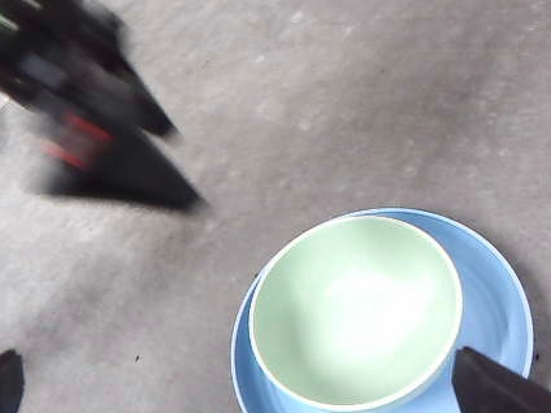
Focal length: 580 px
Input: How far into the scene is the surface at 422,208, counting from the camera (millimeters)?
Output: 461 millimeters
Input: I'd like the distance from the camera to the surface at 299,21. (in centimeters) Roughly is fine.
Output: 67 centimeters
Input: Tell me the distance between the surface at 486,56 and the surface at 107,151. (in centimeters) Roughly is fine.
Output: 37 centimeters
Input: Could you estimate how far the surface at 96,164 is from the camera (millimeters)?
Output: 295 millimeters
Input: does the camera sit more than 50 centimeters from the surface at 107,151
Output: no
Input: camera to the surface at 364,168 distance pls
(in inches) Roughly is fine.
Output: 20 inches
